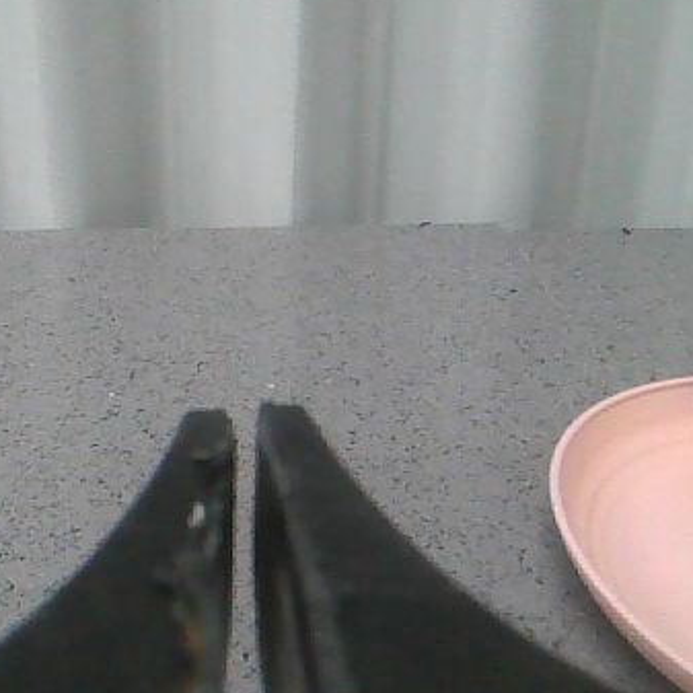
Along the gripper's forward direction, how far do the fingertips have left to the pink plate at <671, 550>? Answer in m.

0.203 m

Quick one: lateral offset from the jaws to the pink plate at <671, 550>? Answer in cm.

15.7 cm right

